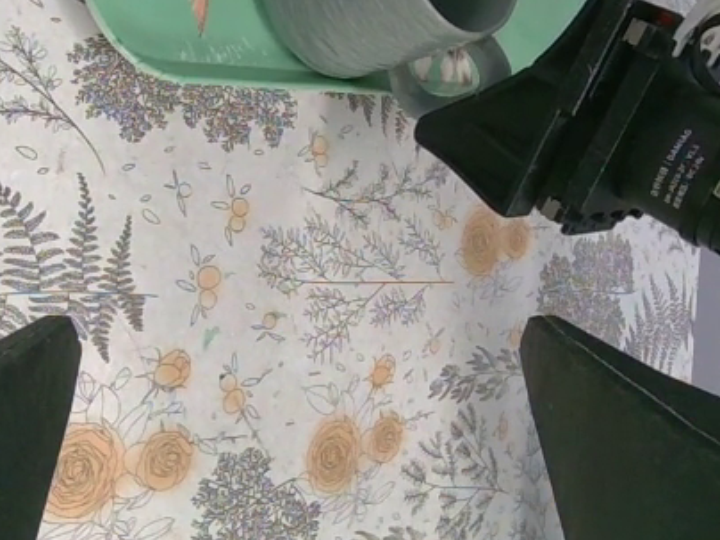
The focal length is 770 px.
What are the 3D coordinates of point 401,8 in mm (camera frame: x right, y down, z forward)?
(17, -109, 314)

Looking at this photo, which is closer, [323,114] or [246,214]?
[246,214]

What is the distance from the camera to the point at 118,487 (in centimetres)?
32.2

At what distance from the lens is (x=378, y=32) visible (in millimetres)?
334

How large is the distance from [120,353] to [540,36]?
37.0 cm

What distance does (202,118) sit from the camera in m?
0.340

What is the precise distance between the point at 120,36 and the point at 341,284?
0.568ft

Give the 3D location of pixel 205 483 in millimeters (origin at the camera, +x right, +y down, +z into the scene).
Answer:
(-72, 98, 355)

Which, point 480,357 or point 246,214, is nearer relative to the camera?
point 246,214

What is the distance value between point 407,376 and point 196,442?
14.8cm

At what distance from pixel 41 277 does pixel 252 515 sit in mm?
161

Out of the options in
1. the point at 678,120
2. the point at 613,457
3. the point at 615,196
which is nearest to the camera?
the point at 613,457

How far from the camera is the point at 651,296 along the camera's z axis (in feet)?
2.288

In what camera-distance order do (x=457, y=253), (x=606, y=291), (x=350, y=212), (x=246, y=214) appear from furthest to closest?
(x=606, y=291) > (x=457, y=253) > (x=350, y=212) > (x=246, y=214)

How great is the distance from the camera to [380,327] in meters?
0.436

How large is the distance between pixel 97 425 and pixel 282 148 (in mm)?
155

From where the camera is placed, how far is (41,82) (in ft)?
0.935

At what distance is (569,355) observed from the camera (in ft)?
0.421

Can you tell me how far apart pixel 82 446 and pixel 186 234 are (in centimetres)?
9.9

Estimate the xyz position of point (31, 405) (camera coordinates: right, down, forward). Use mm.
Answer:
(-53, 22, 121)

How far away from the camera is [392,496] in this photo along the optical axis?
453 millimetres

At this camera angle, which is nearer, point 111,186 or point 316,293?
point 111,186

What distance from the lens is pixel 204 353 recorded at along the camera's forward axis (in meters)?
0.350
